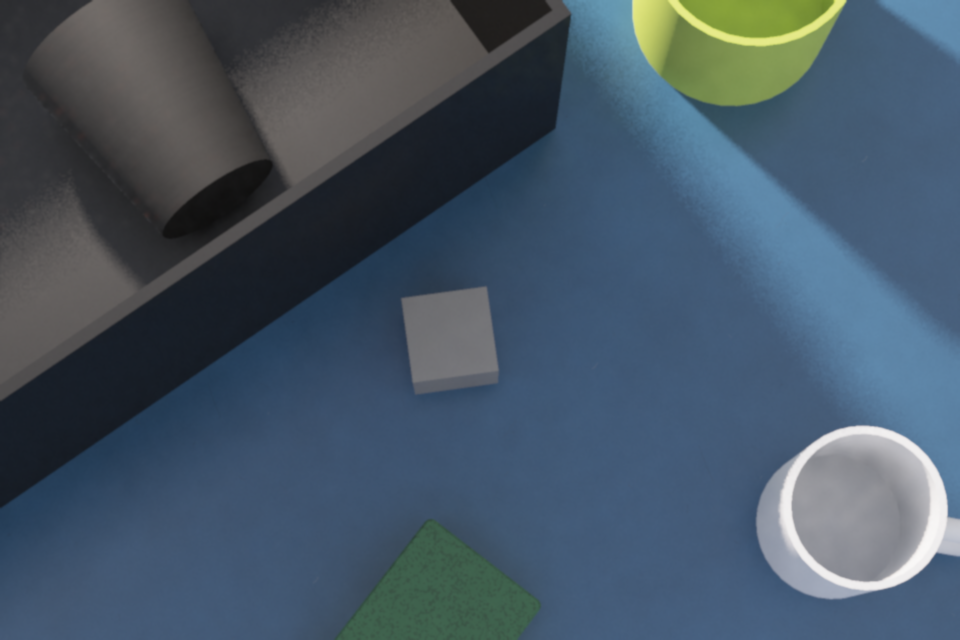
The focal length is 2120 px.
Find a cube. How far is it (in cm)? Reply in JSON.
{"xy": [450, 340], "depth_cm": 92.8}
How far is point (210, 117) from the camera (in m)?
0.910
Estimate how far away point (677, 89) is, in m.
0.986
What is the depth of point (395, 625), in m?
0.918
